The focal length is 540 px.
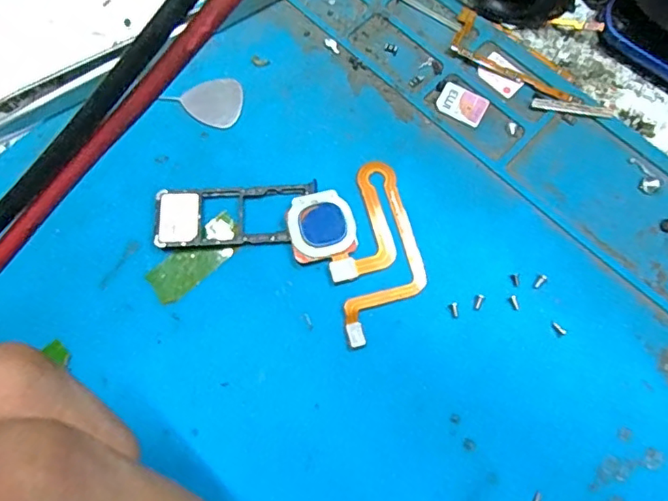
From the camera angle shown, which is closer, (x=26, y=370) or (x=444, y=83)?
(x=26, y=370)

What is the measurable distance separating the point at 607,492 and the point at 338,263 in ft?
0.25

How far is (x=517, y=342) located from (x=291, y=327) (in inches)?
2.04

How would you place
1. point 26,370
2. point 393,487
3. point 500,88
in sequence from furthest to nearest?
point 500,88, point 393,487, point 26,370

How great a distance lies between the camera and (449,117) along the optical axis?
13.8cm

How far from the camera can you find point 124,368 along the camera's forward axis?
124 millimetres

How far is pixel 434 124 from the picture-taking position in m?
0.14

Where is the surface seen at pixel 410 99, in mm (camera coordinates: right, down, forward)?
(20, -40, 140)

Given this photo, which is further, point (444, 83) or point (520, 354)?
point (444, 83)

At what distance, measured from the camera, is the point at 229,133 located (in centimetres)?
14.1

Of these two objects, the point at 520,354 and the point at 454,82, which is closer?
the point at 520,354

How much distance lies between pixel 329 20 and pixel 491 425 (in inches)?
4.42

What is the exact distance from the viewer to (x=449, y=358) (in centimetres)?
12.1

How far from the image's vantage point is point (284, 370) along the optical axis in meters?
0.12

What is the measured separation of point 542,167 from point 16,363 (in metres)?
0.12

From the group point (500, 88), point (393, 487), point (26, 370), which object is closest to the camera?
point (26, 370)

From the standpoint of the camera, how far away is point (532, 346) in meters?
0.12

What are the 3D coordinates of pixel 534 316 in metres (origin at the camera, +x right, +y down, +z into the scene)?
(0.046, 0.015, 0.121)

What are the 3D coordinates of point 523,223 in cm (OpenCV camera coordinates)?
(4.6, -0.7, 12.8)

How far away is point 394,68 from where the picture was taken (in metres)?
0.14

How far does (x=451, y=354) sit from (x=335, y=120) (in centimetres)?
6.6

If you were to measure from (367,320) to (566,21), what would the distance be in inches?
4.00

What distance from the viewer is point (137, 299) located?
129mm
